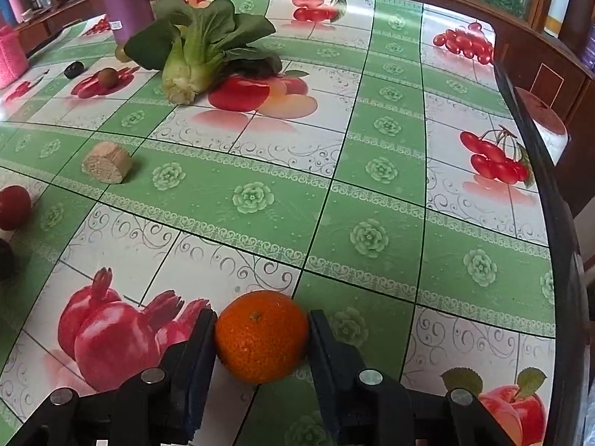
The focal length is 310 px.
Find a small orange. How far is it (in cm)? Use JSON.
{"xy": [261, 332], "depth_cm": 10.1}
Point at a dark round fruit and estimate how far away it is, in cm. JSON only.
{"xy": [77, 66], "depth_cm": 29.3}
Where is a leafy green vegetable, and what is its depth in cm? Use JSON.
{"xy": [197, 46], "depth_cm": 21.1}
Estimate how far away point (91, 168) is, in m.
0.18
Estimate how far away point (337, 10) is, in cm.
29.1
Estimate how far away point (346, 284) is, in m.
0.14
